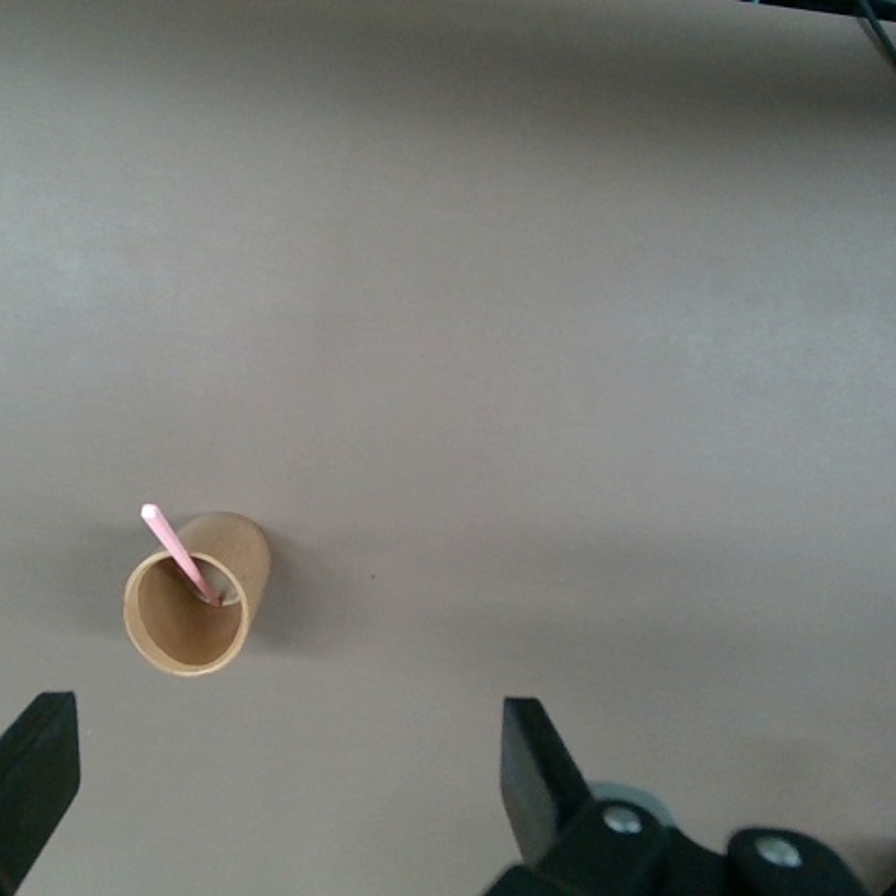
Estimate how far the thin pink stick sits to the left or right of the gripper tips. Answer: 0.095 meters to the left.
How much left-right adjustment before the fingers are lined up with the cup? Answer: Looks like 0.092 meters to the left.
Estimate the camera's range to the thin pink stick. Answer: Approximately 0.399 meters.
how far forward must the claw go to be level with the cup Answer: The cup: 0.312 meters.
